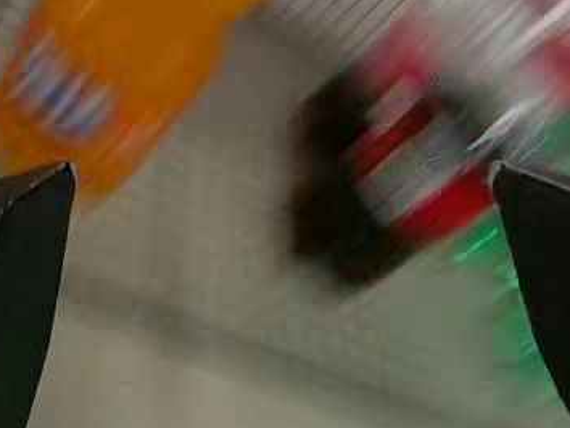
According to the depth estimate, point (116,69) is 18.7 centimetres from the camera.
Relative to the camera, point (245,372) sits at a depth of 26.3 centimetres.
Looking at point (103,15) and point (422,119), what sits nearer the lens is point (103,15).
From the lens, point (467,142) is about 25.0 centimetres away.
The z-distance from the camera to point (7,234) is 7.3 centimetres.
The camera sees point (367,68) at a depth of 33.1 centimetres.
